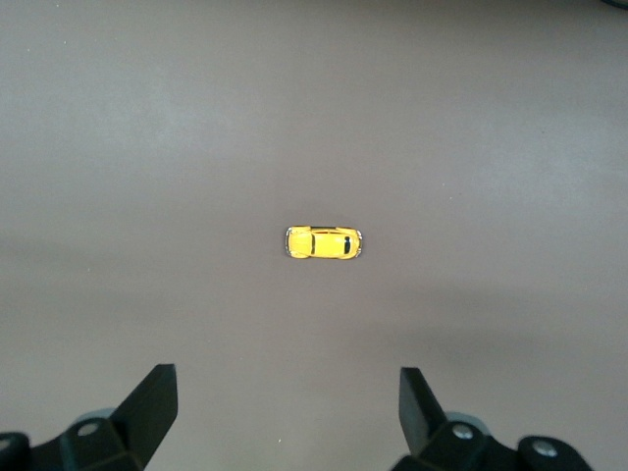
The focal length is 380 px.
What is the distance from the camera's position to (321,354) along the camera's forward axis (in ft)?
1.990

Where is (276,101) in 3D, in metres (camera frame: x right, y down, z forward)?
(-0.059, -0.200, 0.560)

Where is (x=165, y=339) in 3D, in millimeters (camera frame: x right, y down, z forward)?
(-242, 163, 605)

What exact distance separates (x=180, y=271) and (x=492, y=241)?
0.485m

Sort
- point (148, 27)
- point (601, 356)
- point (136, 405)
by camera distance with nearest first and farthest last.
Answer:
point (136, 405)
point (148, 27)
point (601, 356)

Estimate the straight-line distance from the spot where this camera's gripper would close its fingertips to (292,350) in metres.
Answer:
0.459

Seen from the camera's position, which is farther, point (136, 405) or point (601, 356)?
point (601, 356)

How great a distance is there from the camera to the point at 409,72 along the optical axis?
0.553 meters

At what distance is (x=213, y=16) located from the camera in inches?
21.50

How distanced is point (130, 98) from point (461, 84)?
491mm

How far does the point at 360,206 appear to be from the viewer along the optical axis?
57.8cm

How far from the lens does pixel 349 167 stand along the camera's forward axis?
22.48 inches

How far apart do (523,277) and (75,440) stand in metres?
0.622

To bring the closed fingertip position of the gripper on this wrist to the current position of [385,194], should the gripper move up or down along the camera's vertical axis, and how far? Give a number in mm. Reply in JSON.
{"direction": "up", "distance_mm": 124}

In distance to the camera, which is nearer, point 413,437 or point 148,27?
point 413,437

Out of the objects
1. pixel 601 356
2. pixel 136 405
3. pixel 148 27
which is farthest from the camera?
pixel 601 356

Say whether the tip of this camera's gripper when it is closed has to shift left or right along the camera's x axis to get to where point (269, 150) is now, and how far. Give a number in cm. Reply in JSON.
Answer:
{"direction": "left", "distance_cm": 6.0}

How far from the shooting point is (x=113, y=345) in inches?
23.91

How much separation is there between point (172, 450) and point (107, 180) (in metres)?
0.455

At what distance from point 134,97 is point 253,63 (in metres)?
0.184

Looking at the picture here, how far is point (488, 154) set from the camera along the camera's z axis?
56.6 centimetres

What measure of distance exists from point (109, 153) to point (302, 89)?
307mm

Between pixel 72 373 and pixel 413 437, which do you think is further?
pixel 72 373

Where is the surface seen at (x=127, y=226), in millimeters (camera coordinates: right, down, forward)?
(-293, -17, 584)

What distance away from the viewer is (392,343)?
603mm

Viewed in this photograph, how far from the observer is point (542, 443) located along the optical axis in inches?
3.78

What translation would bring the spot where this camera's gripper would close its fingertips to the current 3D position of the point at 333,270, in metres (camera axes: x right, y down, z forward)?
(0.037, -0.008, 0.427)
